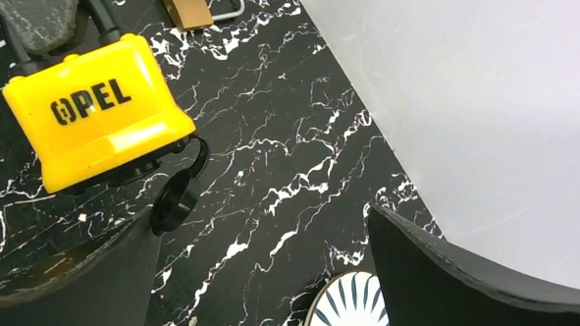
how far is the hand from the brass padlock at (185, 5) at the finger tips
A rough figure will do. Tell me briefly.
The brass padlock at (185, 5) is located 36 centimeters from the end effector's fingertips.
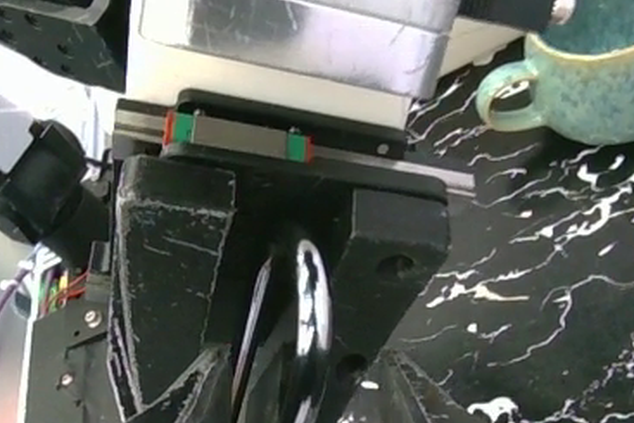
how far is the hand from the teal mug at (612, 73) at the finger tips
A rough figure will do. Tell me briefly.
The teal mug at (612, 73) is located 33 centimeters from the end effector's fingertips.
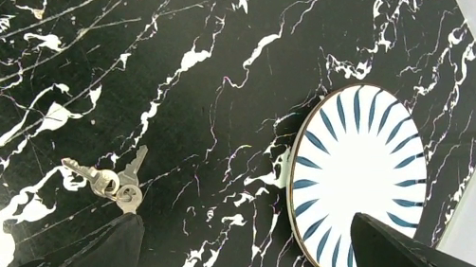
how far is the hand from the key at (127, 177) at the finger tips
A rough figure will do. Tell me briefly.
The key at (127, 177) is located 15 centimeters from the end effector's fingertips.
